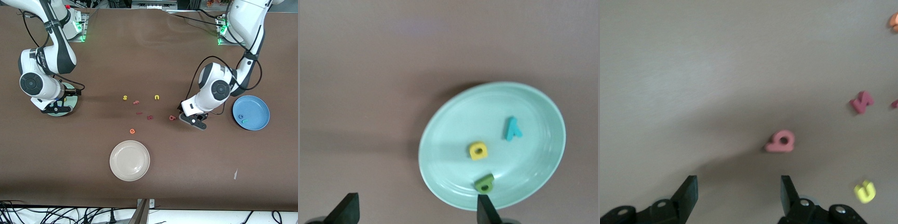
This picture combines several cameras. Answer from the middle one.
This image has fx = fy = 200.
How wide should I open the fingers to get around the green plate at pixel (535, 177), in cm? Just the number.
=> 19.6
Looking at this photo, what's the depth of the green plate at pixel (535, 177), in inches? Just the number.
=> 11.8
